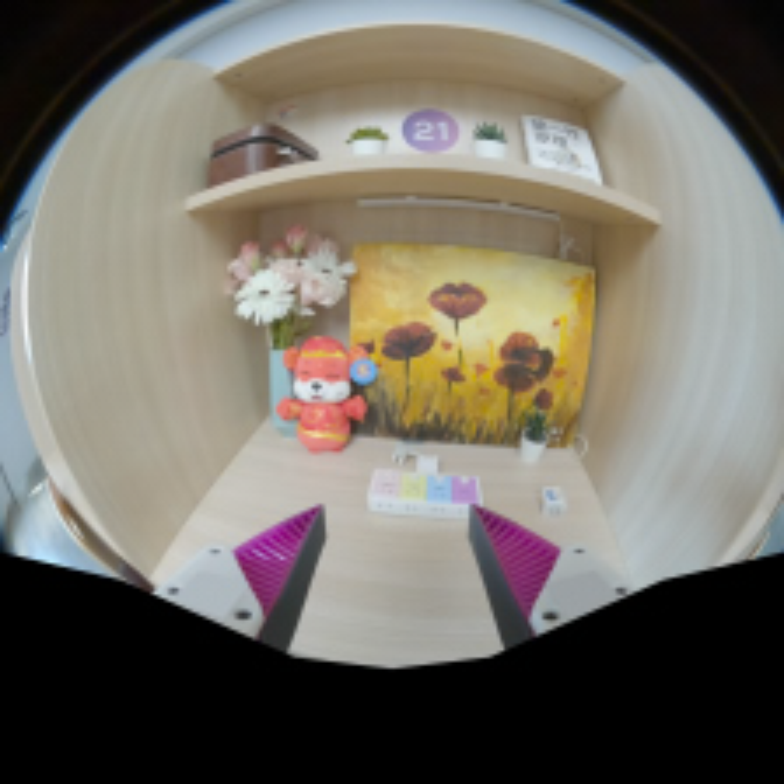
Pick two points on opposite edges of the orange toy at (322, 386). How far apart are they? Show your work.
True span ~ 22.0 cm
Edges: (318, 450), (326, 338)
Span in the image = sqrt((326 - 318)**2 + (450 - 338)**2) = 112 px
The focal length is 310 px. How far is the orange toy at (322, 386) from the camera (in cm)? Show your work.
Depth = focal length * true span / span in the image = 310 * 22.0 / 112 = 60.9 cm
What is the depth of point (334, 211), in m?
0.558
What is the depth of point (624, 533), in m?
0.347
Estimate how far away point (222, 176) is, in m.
0.329
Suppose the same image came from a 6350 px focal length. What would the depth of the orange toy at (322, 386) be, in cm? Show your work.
Depth = focal length * true span / span in the image = 6350 * 22.0 / 112 = 1247.3 cm
